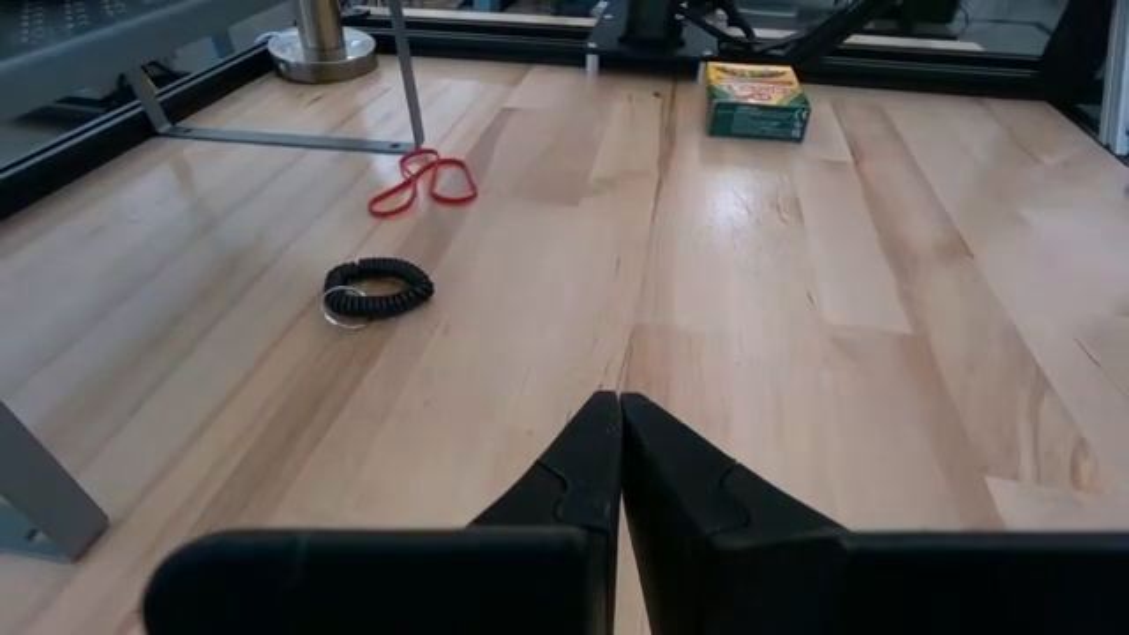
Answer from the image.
Tell me which of the black coil and the grey stand at (53, 519) is more distant from the lens.
The black coil.
I'm curious how wide the black coil is. Give it in cm.
5.2 cm.
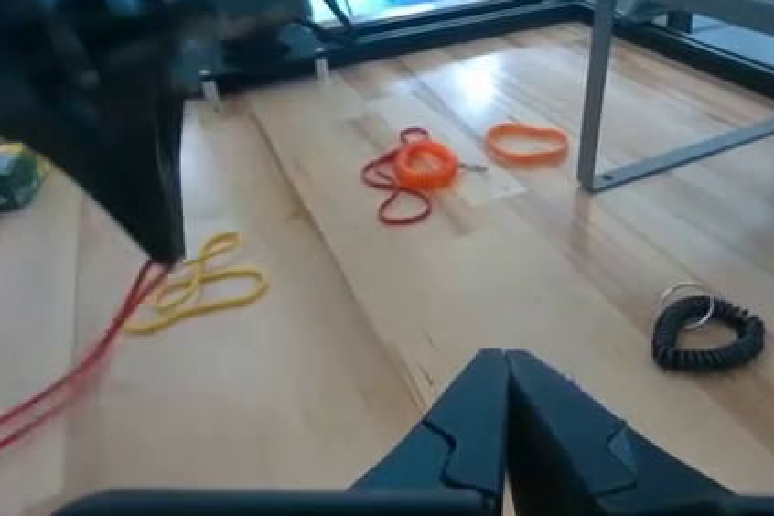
Tell me which of the grey stand at (597, 182) and the black coil is more distant from the lens.
The grey stand.
